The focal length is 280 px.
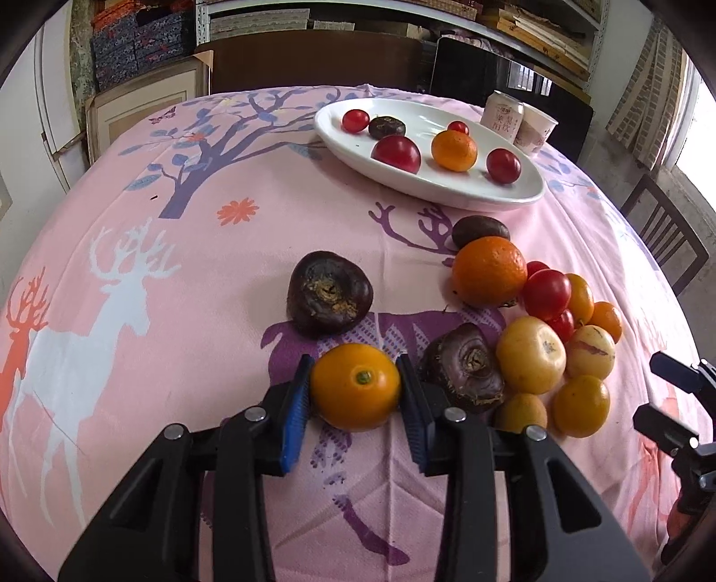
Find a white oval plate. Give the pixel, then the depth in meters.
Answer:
(448, 188), 0.171 meters

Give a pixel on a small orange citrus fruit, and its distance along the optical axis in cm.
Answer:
(355, 386), 9.0 cm

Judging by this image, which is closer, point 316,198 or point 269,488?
point 269,488

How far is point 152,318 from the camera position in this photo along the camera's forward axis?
12.7cm

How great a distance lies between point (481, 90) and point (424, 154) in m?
2.505

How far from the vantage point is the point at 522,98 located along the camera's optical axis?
1452 millimetres

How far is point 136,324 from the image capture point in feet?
0.404

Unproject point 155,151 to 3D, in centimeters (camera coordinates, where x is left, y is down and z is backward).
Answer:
(25.2, -18.2, -24.5)

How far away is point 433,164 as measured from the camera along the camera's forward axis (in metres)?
0.253

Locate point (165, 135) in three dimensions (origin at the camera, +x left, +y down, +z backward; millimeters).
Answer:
(273, -230, -278)

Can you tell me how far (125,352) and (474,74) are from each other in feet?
9.165

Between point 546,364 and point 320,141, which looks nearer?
point 546,364

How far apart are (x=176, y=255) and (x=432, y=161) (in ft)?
0.827

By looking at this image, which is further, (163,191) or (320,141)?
(320,141)

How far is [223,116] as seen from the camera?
308 millimetres

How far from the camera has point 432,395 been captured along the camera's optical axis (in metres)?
0.089

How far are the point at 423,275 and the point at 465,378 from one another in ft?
0.242

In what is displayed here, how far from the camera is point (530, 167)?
248 mm

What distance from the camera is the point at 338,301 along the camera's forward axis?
0.131m
